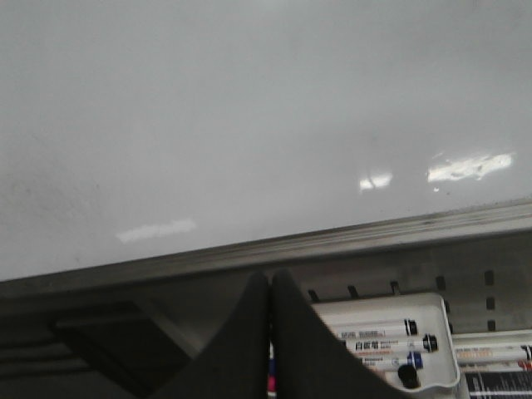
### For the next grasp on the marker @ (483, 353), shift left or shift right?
Right

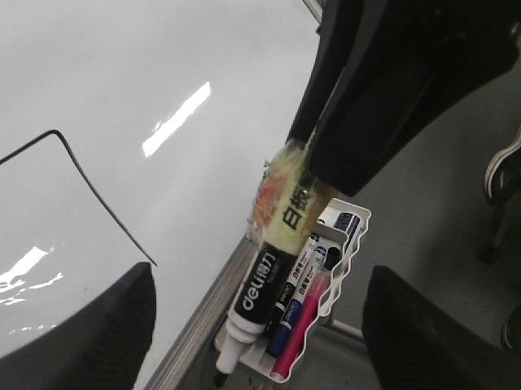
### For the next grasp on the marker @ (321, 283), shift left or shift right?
Right

